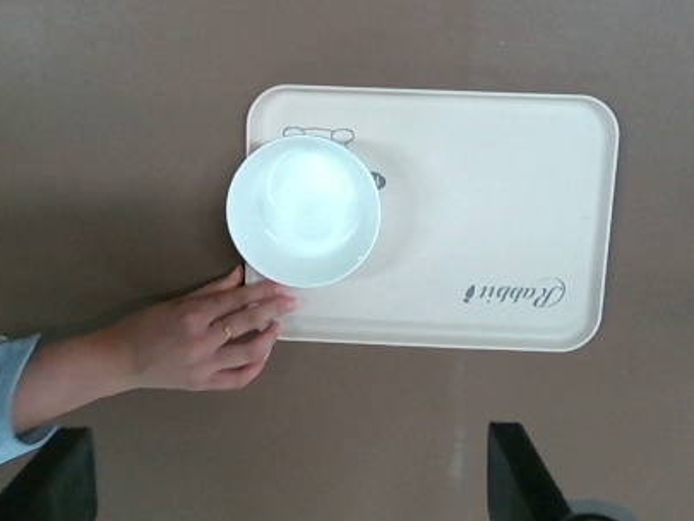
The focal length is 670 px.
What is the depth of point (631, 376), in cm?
57.9
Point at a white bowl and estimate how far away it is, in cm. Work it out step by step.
Position in the image: (302, 211)
Opposite edges: (227, 211), (379, 211)
Span in the image = 379 − 227 = 152 px
Physical span ≈ 12.5 cm
Distance = focal length × physical span / span in the image = 670 × 12.5 / 152 = 55.1 cm
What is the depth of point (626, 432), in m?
0.587
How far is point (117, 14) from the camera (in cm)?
54.8
